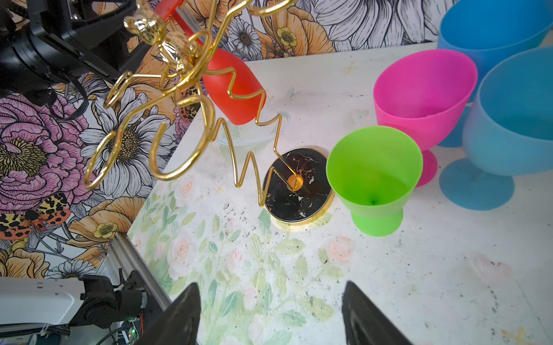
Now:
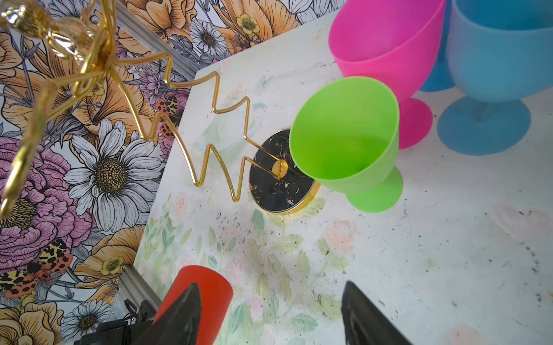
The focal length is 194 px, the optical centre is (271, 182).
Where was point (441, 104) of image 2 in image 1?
[446, 158]
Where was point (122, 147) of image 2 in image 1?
[140, 119]
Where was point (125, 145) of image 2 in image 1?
[143, 117]
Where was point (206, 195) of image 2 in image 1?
[216, 185]
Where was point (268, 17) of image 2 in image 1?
[308, 36]
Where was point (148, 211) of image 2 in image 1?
[150, 185]
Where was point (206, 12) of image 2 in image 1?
[251, 15]
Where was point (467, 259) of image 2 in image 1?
[443, 291]
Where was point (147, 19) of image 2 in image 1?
[191, 4]
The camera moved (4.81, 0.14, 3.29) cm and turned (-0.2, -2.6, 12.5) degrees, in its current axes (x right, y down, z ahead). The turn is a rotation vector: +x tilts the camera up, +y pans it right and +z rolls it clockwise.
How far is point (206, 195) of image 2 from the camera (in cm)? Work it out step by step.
In image 1: (216, 185)
Lens distortion: small
Corrected for the turn = (216, 185) rotated by (0.2, 2.6, -12.5) degrees = (227, 195)
Parallax in x = 227 − 206 = 21 px
Pixels from centre = 227 − 271 = -44 px
Depth = (focal length × move right − pixels from centre × move ahead) ÷ parallax = (194 × 4.81 − (-44) × 3.29) ÷ 21 = (933.14 − (-144.76)) ÷ 21 = 1077.9 ÷ 21 = 51.3 cm
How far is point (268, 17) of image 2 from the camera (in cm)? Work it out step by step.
In image 1: (308, 36)
Lens distortion: small, but non-square pixels can throw off triangulation
Estimated depth ≈ 49.3 cm
